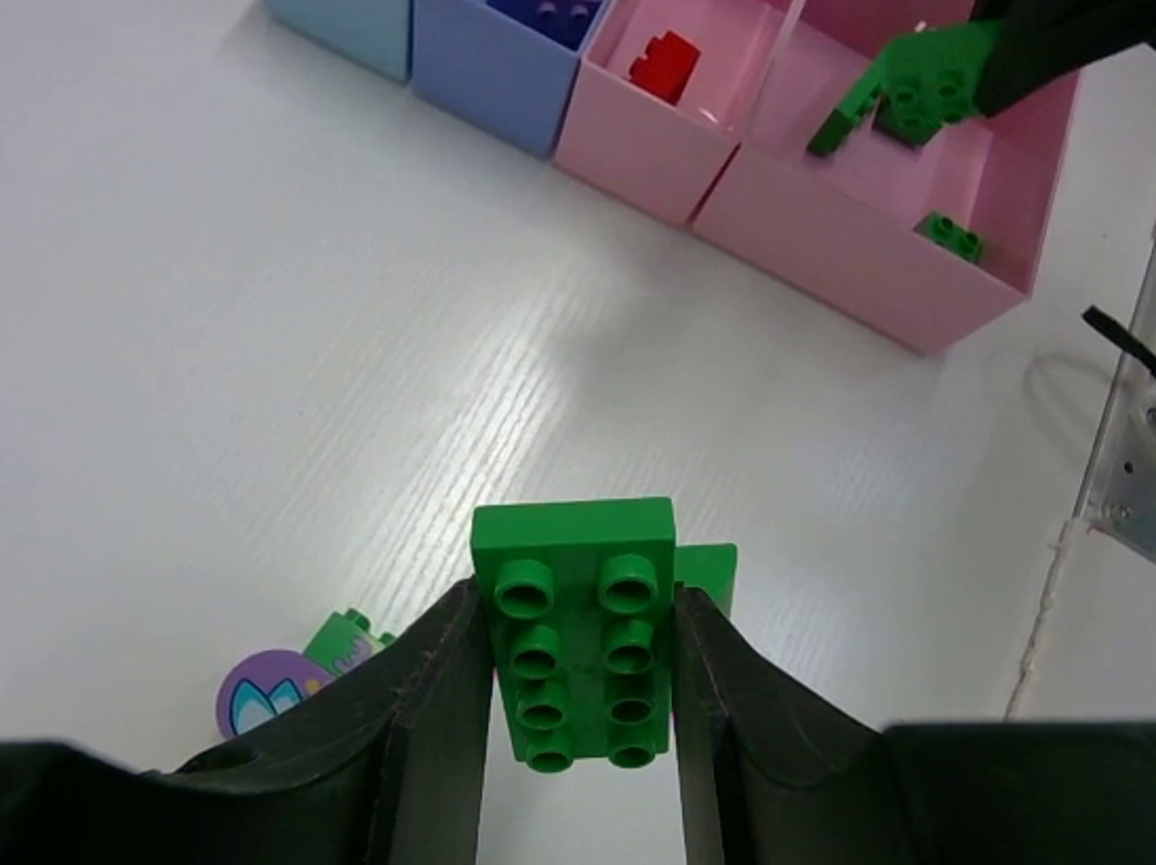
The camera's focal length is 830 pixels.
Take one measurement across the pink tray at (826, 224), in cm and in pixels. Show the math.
Physical size ≈ 16.4 cm
Opposite edges: (767, 85), (1047, 222)
Size in the image = √((1047 - 767)² + (222 - 85)²) = 312 px
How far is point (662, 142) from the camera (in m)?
0.359
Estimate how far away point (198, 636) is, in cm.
31.7
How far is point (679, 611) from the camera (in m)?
0.129
